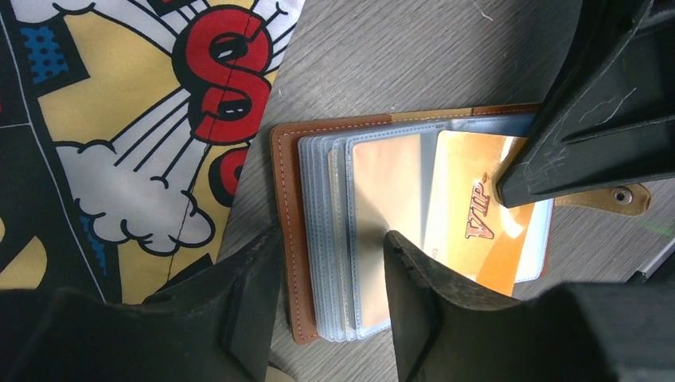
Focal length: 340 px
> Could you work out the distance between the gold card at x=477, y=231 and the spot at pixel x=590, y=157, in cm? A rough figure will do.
6 cm
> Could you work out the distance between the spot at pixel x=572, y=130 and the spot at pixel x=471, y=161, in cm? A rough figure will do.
4 cm
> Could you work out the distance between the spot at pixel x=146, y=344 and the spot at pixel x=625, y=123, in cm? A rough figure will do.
18 cm
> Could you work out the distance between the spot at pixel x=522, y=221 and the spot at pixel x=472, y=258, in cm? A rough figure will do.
3 cm
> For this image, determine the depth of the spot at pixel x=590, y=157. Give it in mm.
146 mm
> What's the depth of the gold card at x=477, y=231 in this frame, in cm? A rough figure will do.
17 cm
